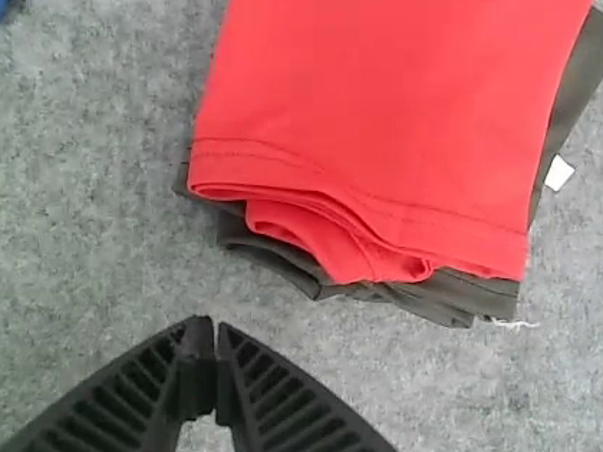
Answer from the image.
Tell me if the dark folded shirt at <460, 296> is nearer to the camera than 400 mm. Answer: yes
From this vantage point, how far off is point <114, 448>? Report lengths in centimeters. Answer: roughly 9.3 cm
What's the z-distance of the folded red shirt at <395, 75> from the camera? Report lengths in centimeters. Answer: roughly 26.1 cm
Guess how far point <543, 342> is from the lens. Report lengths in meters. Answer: roughly 0.349 m
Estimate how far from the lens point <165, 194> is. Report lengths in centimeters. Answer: roughly 27.3 cm
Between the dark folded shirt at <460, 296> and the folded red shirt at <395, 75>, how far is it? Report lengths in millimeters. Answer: roughly 101 mm
